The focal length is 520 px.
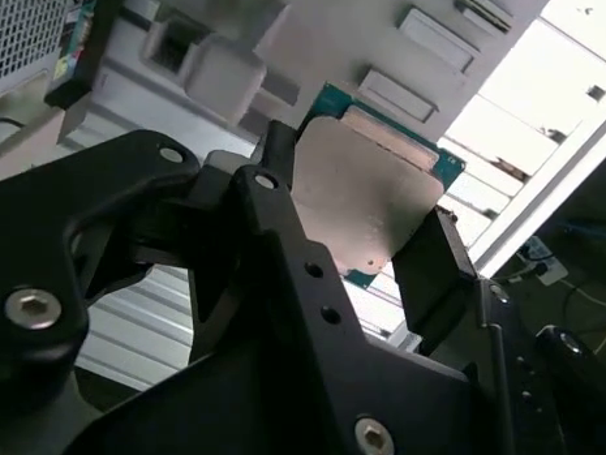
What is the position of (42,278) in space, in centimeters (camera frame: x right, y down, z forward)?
(-3.4, 0.7, 6.8)

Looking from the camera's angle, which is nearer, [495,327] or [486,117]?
[495,327]

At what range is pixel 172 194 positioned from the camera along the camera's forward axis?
0.345 feet

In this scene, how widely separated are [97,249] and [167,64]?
0.272 meters

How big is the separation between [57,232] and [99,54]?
322mm

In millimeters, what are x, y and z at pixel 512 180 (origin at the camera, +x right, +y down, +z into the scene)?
(166, -37, 401)

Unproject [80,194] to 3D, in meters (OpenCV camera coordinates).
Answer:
(-0.036, -0.005, 0.085)

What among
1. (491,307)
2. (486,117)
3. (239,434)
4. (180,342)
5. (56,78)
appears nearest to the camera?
(239,434)

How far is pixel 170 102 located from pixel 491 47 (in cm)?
23.5

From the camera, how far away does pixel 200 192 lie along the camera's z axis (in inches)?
4.37

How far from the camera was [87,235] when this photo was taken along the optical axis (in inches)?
3.36

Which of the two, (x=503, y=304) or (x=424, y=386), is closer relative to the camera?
(x=424, y=386)

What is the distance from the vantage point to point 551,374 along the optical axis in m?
0.108

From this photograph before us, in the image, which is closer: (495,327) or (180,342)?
(495,327)

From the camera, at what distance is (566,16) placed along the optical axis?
332mm

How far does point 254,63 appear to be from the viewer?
0.228 metres

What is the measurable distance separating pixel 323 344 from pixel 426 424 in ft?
0.072

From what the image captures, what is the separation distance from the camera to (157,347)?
54.0 centimetres

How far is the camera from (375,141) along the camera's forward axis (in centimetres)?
14.0

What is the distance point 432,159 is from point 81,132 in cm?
34.5

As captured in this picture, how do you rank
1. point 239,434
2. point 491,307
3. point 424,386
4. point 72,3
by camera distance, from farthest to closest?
point 72,3
point 491,307
point 424,386
point 239,434

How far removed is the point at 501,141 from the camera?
0.383m

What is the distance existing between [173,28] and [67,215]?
0.967 feet
